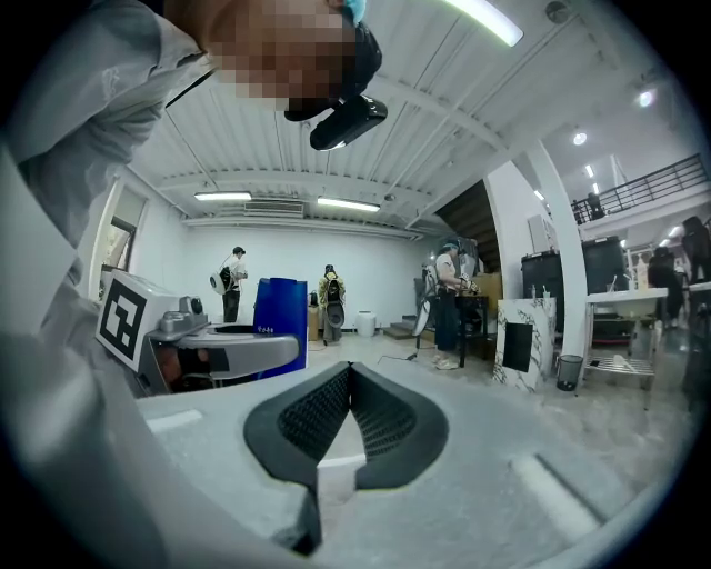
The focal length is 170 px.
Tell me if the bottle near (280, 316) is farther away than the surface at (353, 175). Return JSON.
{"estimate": false}
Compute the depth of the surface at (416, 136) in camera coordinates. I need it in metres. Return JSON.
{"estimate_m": 1.69}
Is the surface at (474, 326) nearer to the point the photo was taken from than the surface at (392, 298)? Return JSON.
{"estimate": true}
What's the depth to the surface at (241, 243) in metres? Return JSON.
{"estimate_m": 3.56}
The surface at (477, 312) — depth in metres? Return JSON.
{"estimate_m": 2.30}
